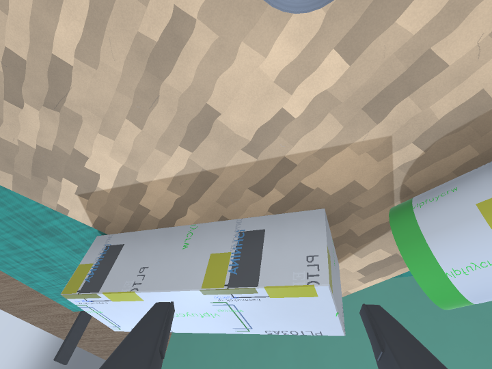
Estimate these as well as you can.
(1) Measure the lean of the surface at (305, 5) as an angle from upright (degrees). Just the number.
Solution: 39
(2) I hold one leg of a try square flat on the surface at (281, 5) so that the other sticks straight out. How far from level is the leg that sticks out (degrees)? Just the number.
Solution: 34
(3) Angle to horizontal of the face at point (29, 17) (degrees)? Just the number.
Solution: 0
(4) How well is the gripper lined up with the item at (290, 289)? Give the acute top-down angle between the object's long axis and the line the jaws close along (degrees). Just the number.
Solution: 22
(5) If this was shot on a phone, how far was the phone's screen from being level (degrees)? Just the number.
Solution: 44
